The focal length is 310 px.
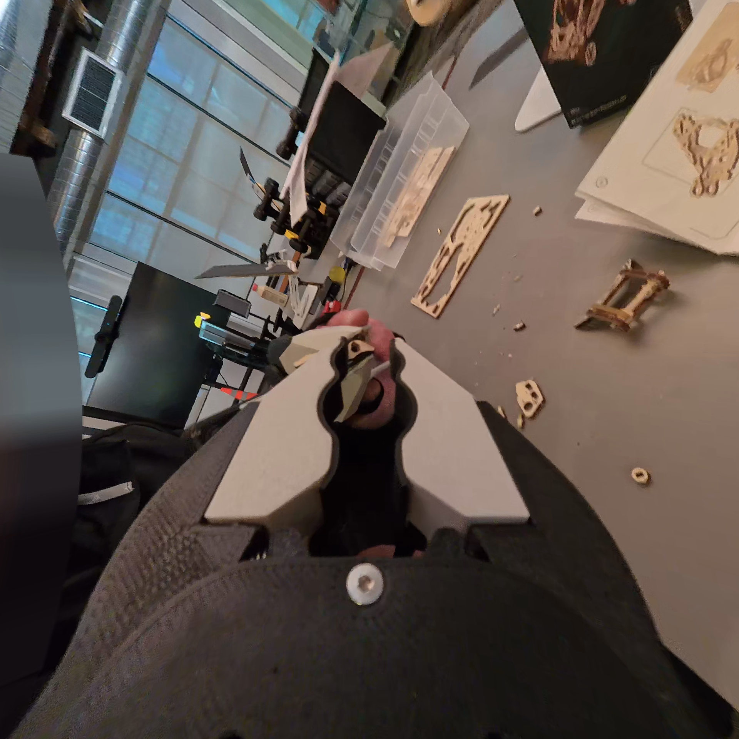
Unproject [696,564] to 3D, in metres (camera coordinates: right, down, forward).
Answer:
(0.161, 0.096, 0.152)

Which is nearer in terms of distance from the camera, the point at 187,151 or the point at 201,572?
the point at 201,572

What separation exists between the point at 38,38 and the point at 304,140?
132.90 inches

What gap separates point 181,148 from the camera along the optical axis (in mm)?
4240

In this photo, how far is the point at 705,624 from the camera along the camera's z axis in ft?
0.471

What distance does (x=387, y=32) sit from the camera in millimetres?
4128

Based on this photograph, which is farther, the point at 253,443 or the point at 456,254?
the point at 456,254

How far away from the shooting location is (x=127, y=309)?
10.724ft

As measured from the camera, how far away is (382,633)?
44 millimetres

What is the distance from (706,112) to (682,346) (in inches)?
5.31

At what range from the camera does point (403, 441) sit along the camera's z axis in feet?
0.266

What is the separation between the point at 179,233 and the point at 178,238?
6.2 cm

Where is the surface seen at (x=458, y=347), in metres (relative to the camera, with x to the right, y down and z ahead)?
(0.103, -0.025, 0.360)

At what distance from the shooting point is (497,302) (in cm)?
33.3

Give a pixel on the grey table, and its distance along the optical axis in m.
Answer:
(599,400), 0.214 m

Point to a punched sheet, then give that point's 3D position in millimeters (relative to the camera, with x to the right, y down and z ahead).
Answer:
(460, 256), at (122, -152, 417)

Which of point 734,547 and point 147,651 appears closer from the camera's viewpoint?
point 147,651

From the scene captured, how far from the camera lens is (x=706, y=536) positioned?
153mm

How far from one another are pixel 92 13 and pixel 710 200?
555.5 centimetres
